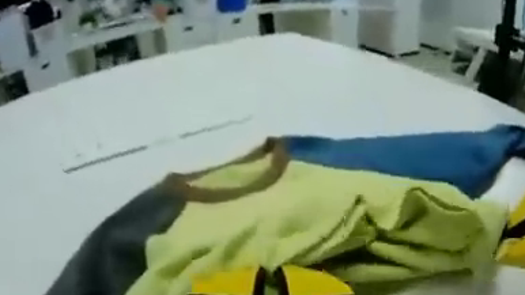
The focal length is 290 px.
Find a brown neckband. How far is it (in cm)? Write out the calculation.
Pixel: (274, 147)
Edges: (181, 194), (287, 156)
Apparent span = sqrt((287 - 181)^2 + (194 - 156)^2) = 113 px
Real span: about 12.1 cm
Depth = focal length * real span / apparent span = 290 * 12.1 / 113 = 31.1 cm
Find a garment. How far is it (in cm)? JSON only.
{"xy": [467, 161], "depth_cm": 28.2}
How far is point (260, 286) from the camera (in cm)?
9.6
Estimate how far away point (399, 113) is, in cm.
41.7
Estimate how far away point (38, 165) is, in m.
0.339
